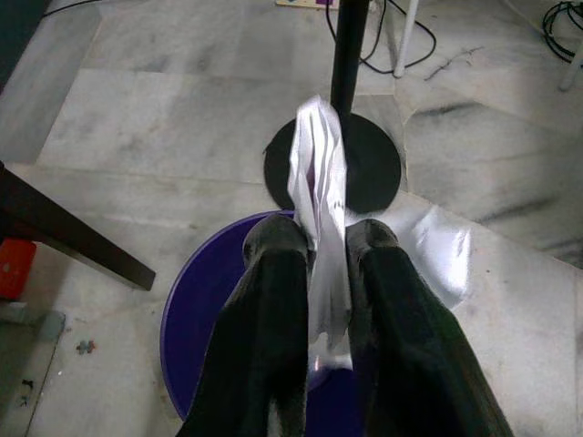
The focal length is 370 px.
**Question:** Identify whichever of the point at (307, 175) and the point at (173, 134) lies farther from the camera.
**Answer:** the point at (173, 134)

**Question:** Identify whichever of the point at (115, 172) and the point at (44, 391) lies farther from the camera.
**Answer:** the point at (115, 172)

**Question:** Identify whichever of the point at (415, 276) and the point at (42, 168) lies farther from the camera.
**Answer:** the point at (42, 168)

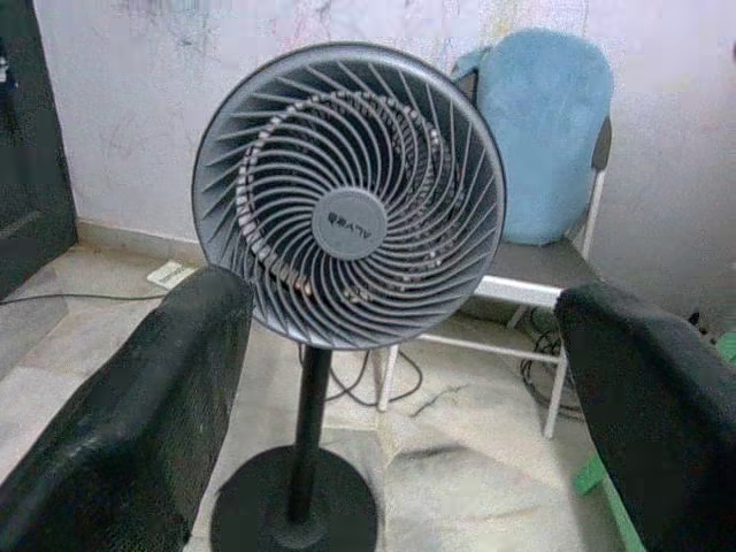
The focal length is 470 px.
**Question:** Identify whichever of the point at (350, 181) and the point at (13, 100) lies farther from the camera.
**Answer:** the point at (13, 100)

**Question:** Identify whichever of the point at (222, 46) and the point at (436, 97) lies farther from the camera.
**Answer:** the point at (222, 46)

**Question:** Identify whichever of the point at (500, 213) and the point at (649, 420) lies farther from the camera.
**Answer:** the point at (500, 213)

